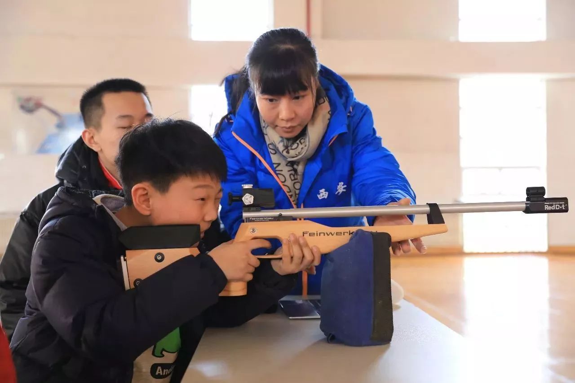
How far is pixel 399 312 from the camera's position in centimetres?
144

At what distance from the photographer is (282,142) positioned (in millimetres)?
1808

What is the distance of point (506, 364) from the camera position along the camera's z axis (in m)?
0.98

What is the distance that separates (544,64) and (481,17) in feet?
3.69

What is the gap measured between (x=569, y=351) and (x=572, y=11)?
6516 mm

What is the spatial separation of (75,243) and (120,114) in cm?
100

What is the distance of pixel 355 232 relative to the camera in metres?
1.19

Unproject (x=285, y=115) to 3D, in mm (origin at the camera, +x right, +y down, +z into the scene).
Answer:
(-6, -244, 1666)

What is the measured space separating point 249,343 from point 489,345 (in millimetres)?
520

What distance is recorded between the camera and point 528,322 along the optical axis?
3.62 m

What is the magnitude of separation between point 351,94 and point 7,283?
1.34 meters

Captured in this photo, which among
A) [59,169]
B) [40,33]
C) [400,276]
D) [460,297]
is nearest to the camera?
[59,169]

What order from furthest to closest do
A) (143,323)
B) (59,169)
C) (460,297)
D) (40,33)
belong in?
(40,33), (460,297), (59,169), (143,323)

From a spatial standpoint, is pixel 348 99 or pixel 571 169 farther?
pixel 571 169

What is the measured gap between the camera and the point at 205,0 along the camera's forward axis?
7133mm

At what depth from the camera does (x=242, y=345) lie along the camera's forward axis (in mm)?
1137

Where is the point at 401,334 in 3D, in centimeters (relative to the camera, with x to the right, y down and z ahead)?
(26, 33, 120)

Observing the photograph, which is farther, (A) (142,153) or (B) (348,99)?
(B) (348,99)

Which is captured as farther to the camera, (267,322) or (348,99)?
(348,99)

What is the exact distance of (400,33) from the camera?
744cm

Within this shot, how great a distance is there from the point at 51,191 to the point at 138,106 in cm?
48

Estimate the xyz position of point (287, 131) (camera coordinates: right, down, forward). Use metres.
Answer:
(0.00, -0.20, 1.76)

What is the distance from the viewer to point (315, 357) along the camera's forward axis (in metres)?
1.04
